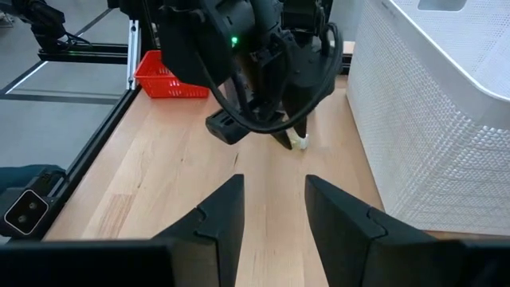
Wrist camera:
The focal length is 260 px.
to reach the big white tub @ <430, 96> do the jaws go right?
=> Yes
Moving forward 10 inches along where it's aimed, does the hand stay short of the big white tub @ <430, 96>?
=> No
